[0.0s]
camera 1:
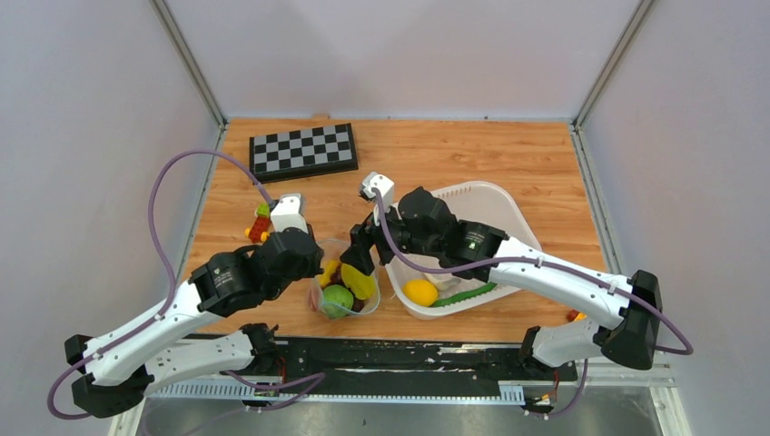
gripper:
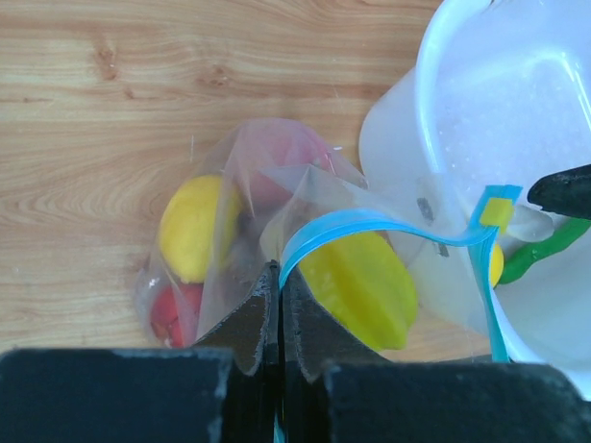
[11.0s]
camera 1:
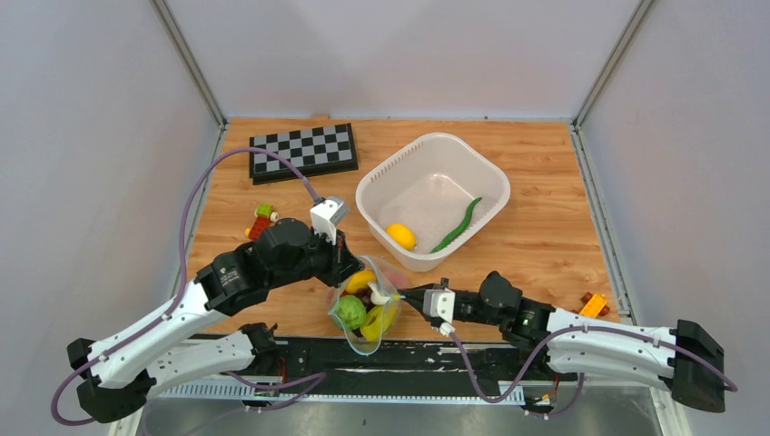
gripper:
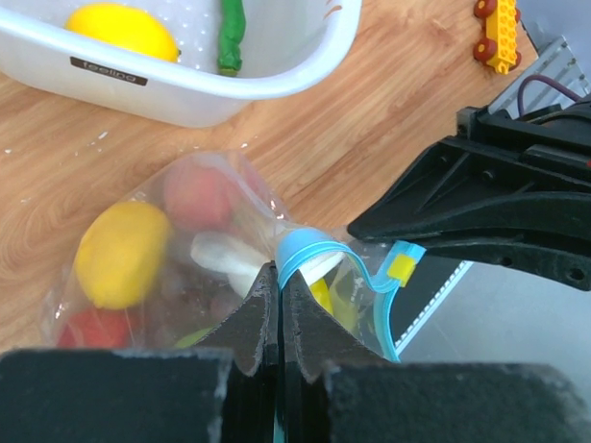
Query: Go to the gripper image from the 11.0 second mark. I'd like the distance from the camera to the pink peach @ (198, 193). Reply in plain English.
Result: Maybe 0.327 m.
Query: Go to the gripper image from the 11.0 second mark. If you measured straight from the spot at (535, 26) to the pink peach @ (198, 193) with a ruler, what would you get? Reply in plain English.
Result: Roughly 0.632 m.
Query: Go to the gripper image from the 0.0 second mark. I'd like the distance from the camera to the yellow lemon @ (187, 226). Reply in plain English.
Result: 0.288 m, roughly.
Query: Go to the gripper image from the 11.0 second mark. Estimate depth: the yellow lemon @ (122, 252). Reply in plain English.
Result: Close to 0.283 m.
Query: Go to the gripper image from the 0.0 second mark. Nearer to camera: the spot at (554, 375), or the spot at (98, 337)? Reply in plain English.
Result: The spot at (554, 375) is closer to the camera.
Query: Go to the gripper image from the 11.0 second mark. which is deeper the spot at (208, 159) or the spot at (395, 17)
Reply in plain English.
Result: The spot at (395, 17) is deeper.
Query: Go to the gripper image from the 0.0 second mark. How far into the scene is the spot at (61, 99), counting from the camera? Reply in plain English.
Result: The depth is 0.320 m.
